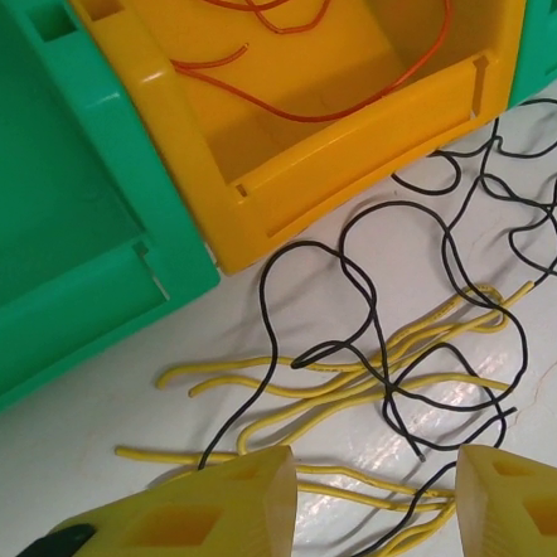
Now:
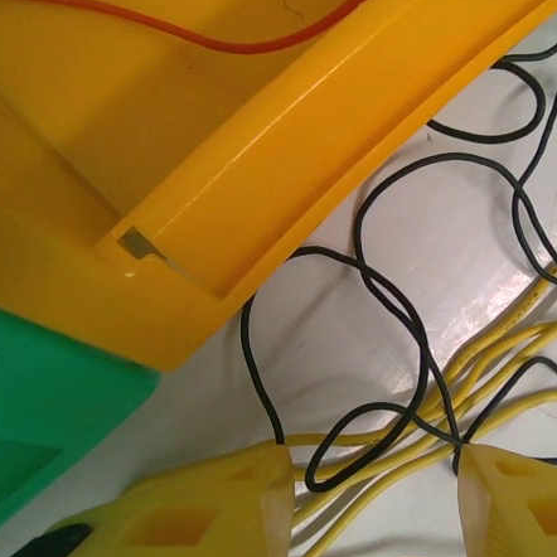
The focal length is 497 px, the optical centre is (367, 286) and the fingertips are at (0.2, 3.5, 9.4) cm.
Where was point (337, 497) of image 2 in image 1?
[300, 413]
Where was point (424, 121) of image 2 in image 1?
[393, 170]
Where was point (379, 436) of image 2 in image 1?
[337, 369]
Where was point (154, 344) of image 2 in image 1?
[233, 249]
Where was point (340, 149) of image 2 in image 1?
[344, 172]
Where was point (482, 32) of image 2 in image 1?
[431, 130]
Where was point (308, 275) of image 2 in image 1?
[307, 261]
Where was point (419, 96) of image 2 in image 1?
[392, 156]
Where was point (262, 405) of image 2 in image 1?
[267, 331]
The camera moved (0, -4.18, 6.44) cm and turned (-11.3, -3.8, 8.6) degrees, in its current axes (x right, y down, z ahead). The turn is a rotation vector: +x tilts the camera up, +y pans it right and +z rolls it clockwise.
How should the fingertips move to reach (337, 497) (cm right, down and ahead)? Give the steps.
Match in image 1: (300, 413)
Lens distortion: small
Without the rotation = (300, 413) rotated by (11.3, 3.8, -8.6) degrees = (347, 318)
Parallax in y = 318 - 497 = -179 px
Pixels from centre = 318 - 286 = 32 px
Depth = (focal length * move down - pixels from centre * move ahead) / parallax = (497 * (-4.18) - 32 * 6.44) / (-179) = (-2077.46 - 206.08) / (-179) = -2283.54 / (-179) = 12.8 cm
Right of the camera = (x - centre x) * depth / focal length = (337 - 367) * 12.8 / 497 = -0.8 cm
Down from the camera = (y - centre y) * depth / focal length = (497 - 286) * 12.8 / 497 = 5.4 cm
Offset = (right, down, depth) - fingertips = (-0.8, 5.4, 12.8) - (0.2, 3.5, 9.4) = (-1.0, 1.9, 3.4) cm
Would the fingertips close on that exact spot? no
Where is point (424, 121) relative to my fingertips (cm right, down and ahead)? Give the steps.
Match in image 1: (393, 170)
Lens distortion: small
Without the rotation = (393, 170) rotated by (11.3, 3.8, -8.6) degrees = (402, 54)
Parallax in y = 54 - 121 = -67 px
Pixels from centre = 54 - 286 = -232 px
Depth = (focal length * move down - pixels from centre * move ahead) / parallax = (497 * (-4.18) - (-232) * 6.44) / (-67) = (-2077.46 - (-1494.08)) / (-67) = -583.38 / (-67) = 8.7 cm
Right of the camera = (x - centre x) * depth / focal length = (424 - 367) * 8.7 / 497 = 1.0 cm
Down from the camera = (y - centre y) * depth / focal length = (121 - 286) * 8.7 / 497 = -2.9 cm
Offset = (right, down, depth) - fingertips = (1.0, -2.9, 8.7) - (0.2, 3.5, 9.4) = (0.8, -6.4, -0.7) cm
Would the fingertips close on that exact spot? no
